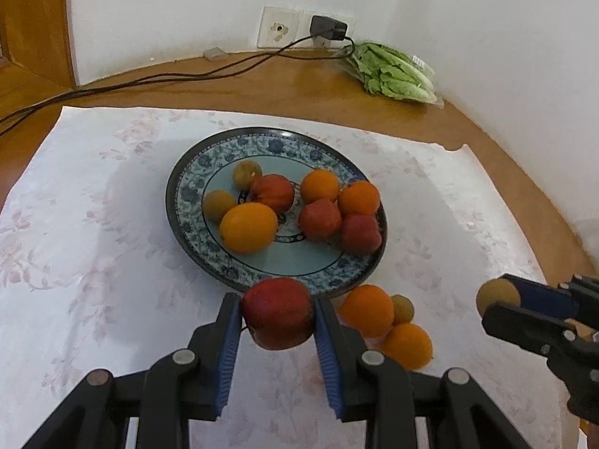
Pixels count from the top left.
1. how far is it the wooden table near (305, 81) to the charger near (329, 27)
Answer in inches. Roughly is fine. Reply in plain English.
The 3D distance between the wooden table near (305, 81) and the charger near (329, 27) comes to 6 inches.
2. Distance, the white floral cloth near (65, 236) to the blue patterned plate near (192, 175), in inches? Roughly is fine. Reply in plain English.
The distance separating the white floral cloth near (65, 236) and the blue patterned plate near (192, 175) is roughly 4 inches.
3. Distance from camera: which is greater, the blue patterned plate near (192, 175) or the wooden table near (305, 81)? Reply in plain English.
Of the blue patterned plate near (192, 175) and the wooden table near (305, 81), the more remote from the camera is the wooden table.
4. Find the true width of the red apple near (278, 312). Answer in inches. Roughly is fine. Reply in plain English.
The width of the red apple near (278, 312) is 1 inch.
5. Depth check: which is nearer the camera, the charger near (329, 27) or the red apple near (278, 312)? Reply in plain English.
Between the charger near (329, 27) and the red apple near (278, 312), the lens is nearest to the red apple.
